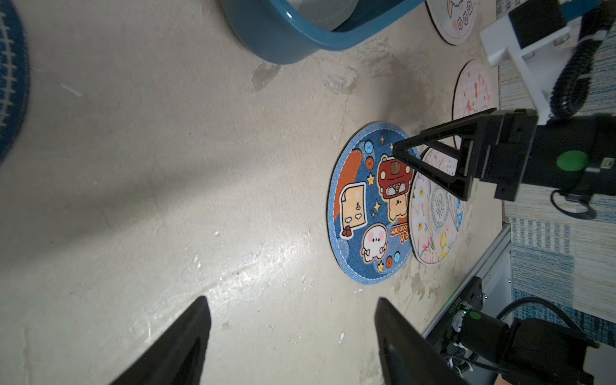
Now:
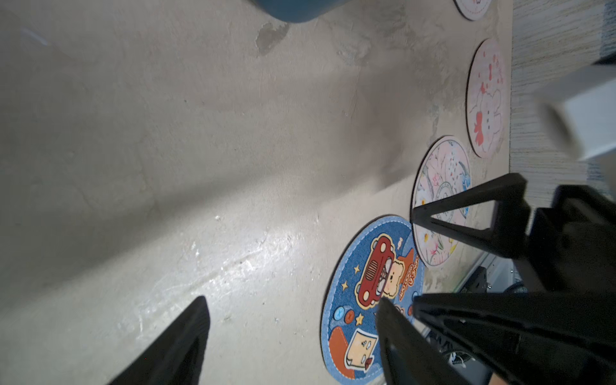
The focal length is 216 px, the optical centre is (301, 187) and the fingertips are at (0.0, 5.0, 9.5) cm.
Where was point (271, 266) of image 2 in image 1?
[266, 276]
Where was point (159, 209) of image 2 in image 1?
[167, 226]
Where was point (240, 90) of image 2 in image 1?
[237, 122]
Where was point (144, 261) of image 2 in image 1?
[153, 272]
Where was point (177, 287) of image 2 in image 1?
[181, 295]
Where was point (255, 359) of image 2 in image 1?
[251, 363]
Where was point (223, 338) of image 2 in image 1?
[221, 343]
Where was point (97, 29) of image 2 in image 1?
[119, 80]
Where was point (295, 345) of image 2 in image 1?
[289, 350]
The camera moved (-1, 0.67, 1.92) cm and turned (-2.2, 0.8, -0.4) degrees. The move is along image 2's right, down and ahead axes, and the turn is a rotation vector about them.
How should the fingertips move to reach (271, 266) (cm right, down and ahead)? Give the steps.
Match in image 1: (266, 276)
Lens distortion: small
Without the rotation = (266, 276) rotated by (2.2, -0.8, 0.4) degrees = (263, 266)
Parallax in x = 263 - 271 = -8 px, too small to triangulate
Estimated depth ≈ 16.6 cm
Right of the camera ≈ -2.3 cm
Down from the camera ≈ 5.7 cm
From the fingertips = (right, down, depth) - fingertips = (-2.3, 5.7, 16.6) - (0.0, 5.0, 9.5) = (-2.3, 0.7, 7.1) cm
Between the fingers? no
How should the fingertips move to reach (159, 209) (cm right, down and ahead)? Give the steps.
Match in image 1: (167, 226)
Lens distortion: small
Without the rotation = (167, 226) rotated by (2.2, -0.8, 0.4) degrees = (163, 217)
Parallax in y = 217 - 209 = 8 px, too small to triangulate
Estimated depth ≈ 12.3 cm
Right of the camera ≈ -8.1 cm
Down from the camera ≈ 1.1 cm
From the fingertips = (right, down, depth) - fingertips = (-8.1, 1.1, 12.3) - (0.0, 5.0, 9.5) = (-8.1, -3.9, 2.8) cm
Between the fingers? no
